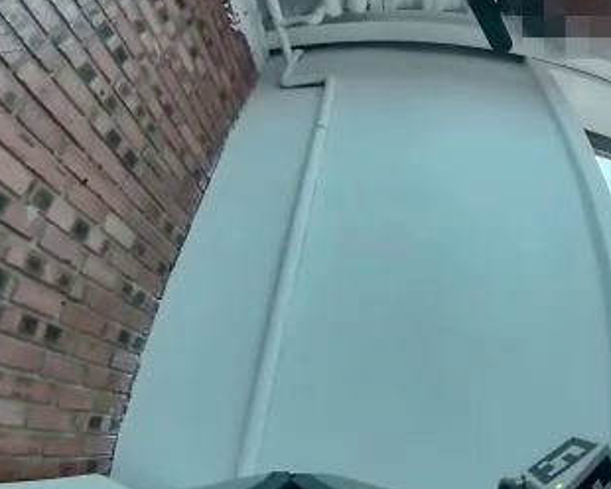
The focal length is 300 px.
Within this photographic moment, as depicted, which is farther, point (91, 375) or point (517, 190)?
point (517, 190)

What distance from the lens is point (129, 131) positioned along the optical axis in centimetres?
71.5

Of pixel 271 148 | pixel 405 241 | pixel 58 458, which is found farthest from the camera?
pixel 271 148

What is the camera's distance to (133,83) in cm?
71.0

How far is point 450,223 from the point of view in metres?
0.820

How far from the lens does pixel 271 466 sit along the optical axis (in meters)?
0.537

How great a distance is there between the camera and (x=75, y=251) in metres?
0.565

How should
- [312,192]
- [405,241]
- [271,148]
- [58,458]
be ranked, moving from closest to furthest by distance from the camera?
1. [58,458]
2. [405,241]
3. [312,192]
4. [271,148]

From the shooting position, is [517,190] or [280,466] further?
[517,190]

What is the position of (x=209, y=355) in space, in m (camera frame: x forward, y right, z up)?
(0.713, -0.251, -0.283)

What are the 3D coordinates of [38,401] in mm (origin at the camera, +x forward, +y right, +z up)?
(424, -562, -289)

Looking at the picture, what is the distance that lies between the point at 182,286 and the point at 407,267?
0.642m

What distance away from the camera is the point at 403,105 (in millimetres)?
1154

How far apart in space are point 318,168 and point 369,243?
0.331 m

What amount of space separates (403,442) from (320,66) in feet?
5.167

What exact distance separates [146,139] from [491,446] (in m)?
1.141

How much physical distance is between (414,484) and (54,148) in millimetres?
1030

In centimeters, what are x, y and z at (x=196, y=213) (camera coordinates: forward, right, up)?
(101.0, -37.1, 11.5)

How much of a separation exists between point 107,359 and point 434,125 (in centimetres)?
127.8

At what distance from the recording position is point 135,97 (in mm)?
722

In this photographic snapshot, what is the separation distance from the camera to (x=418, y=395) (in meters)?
0.582

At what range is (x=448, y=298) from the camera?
0.699 metres

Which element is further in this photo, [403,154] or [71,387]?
[403,154]
